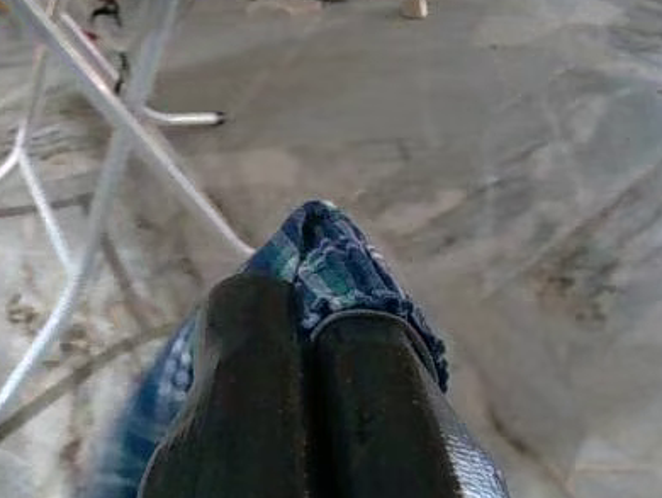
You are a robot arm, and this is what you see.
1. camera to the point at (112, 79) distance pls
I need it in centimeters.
Depth: 110.9 centimeters.
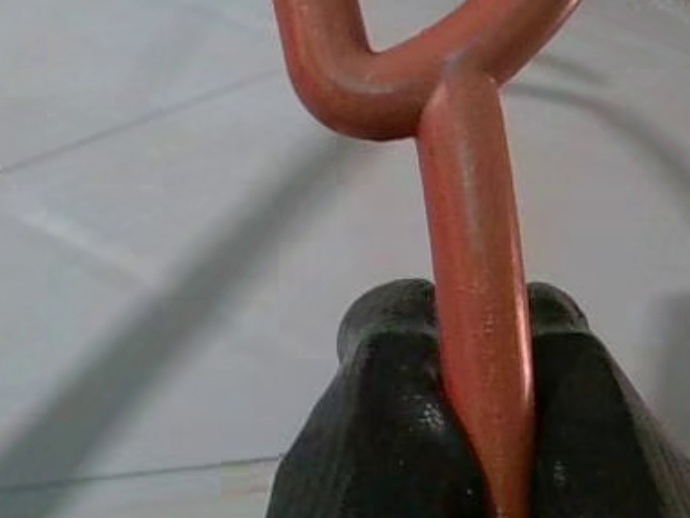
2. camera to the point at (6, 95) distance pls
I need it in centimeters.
Depth: 19.9 centimeters.
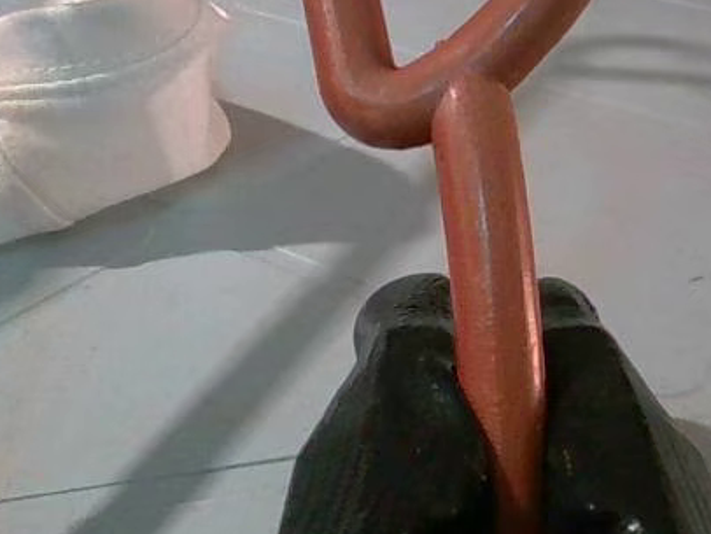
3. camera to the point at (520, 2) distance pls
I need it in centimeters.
Depth: 7.4 centimeters.
